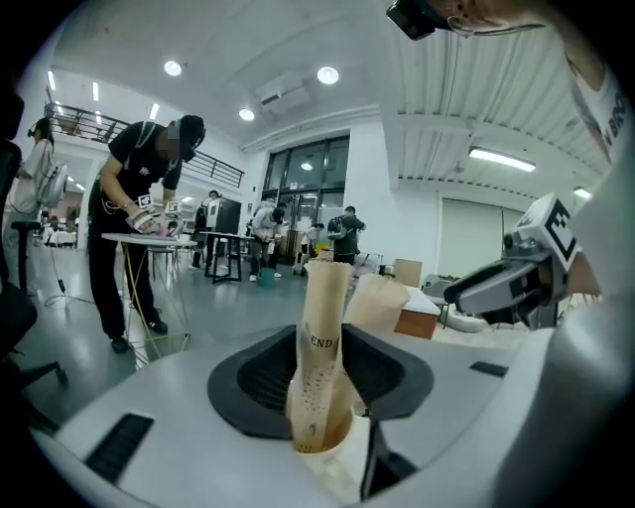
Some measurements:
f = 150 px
- I want to know how far pixel 346,208 is from pixel 417,173. Report lengths in m. Just the number.
= 1.79
- Which sits closer to the camera, pixel 194,196 or pixel 355,163, in this frame?
= pixel 355,163
- From this vantage point, how far off is pixel 346,208, in m? Just the number.
= 2.91
- Would you say pixel 358,137 sits under 2 m away from the camera?
= Nope.
- What is the distance between the camera and pixel 417,173, in m? Just the number.
= 2.67
- Pixel 384,231: less than 2 m from camera?
= Nope.
